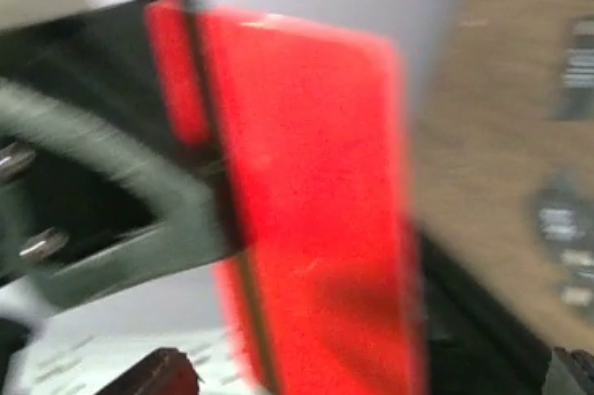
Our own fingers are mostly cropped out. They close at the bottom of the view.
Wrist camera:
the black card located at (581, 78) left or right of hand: Right
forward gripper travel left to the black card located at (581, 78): 0.387 m
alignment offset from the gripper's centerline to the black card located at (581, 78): 0.160 m right / 0.075 m down
